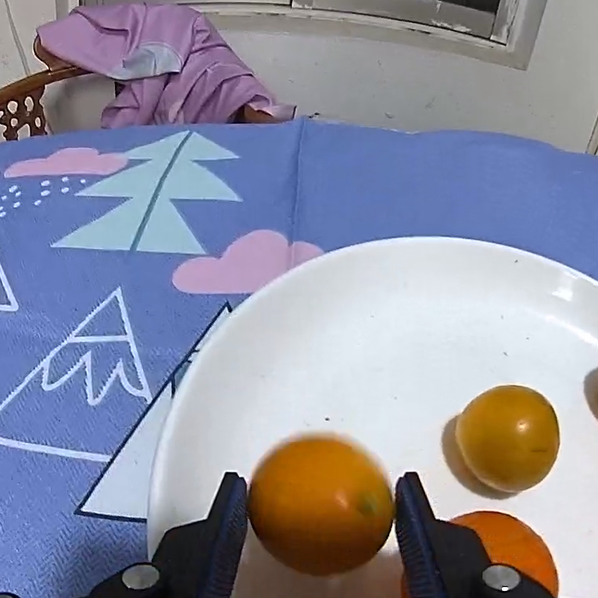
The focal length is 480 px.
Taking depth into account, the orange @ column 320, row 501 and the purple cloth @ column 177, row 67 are 82.8 cm apart.
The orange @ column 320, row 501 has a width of 3.5 cm.
